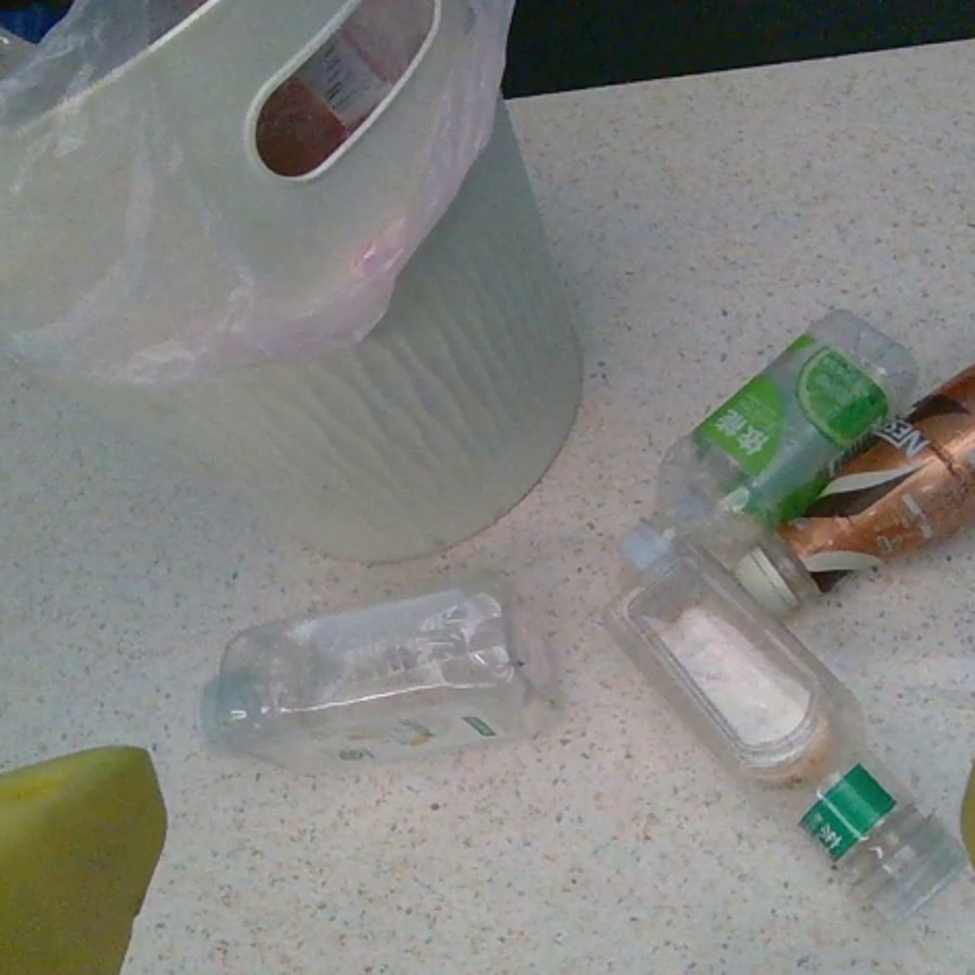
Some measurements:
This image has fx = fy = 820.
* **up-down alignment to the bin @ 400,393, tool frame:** down 4 cm
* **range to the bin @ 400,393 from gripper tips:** 26 cm
